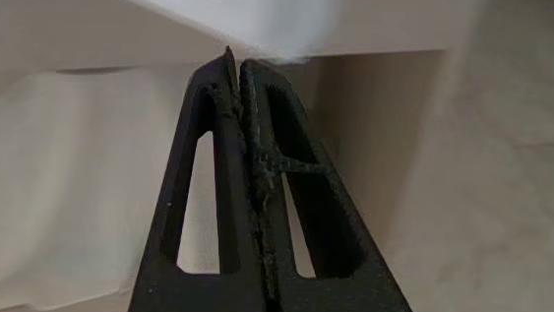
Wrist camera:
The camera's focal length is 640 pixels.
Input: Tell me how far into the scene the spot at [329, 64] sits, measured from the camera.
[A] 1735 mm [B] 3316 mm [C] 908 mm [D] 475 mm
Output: C
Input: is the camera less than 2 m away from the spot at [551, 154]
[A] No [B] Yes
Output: B
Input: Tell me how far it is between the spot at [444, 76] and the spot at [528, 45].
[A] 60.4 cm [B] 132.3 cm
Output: B
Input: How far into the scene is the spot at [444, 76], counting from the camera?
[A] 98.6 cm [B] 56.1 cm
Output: B
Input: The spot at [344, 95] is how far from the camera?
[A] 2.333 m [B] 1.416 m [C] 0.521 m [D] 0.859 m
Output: D
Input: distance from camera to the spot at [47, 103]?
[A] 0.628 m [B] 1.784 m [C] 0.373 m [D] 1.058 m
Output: A
